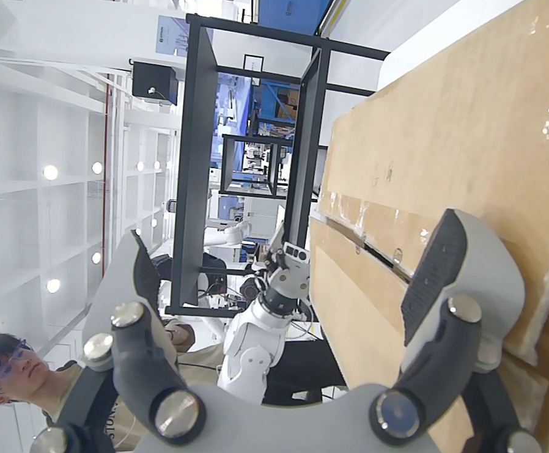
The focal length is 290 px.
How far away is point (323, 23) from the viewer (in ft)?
8.584

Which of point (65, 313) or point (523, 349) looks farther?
point (65, 313)

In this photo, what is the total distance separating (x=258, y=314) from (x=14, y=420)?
462.0 centimetres

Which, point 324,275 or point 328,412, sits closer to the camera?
point 328,412

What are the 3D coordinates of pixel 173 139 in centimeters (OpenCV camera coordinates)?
(-183.1, -153.1, 530.2)

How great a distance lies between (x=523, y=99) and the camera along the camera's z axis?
0.086m

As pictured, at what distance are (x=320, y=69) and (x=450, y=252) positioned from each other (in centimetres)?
71.2

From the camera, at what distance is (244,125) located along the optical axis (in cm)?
277.5

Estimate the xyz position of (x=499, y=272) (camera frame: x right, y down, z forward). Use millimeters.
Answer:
(61, 13, 76)

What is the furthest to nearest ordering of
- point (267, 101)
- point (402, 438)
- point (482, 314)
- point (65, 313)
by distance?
1. point (65, 313)
2. point (267, 101)
3. point (482, 314)
4. point (402, 438)

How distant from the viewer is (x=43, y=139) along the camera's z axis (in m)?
3.856

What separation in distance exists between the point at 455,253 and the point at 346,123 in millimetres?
230

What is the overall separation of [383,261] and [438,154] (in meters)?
0.080

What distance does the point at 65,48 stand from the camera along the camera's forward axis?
2871 mm

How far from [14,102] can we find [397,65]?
4565 millimetres

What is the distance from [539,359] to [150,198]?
590.6cm

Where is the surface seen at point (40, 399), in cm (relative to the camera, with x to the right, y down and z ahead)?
(-65.0, 47.9, 88.3)

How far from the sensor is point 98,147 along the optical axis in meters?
4.705

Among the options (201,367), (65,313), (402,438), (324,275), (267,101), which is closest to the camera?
(402,438)

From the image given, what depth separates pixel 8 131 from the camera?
3.459m

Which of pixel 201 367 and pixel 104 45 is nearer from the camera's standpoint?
pixel 201 367

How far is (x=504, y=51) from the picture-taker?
0.305ft

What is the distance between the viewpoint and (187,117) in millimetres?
712
